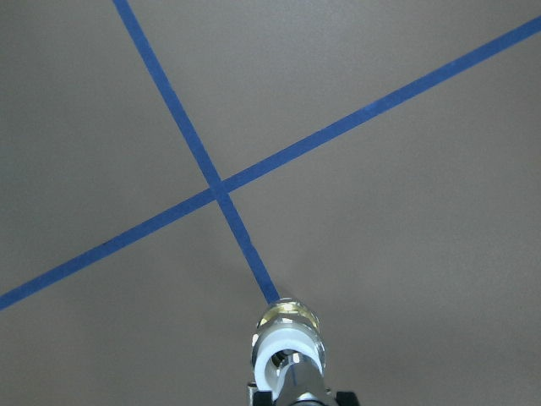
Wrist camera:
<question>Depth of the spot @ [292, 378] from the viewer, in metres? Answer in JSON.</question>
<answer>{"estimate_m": 0.163}</answer>
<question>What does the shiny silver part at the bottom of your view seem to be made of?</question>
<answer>Polished metal</answer>
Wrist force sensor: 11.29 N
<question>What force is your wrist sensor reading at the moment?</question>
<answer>My wrist force sensor is reading 11.29 N.</answer>
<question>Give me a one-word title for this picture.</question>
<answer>Crossing</answer>
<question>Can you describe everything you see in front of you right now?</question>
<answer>I'm looking at a plain grey surface with two straight blue lines that cross each other. At the bottom of my view, a shiny metallic part with a white ring sticks up into the picture, and it looks like part of my own tool.</answer>
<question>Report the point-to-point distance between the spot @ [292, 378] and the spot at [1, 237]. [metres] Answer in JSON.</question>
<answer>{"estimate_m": 0.259}</answer>
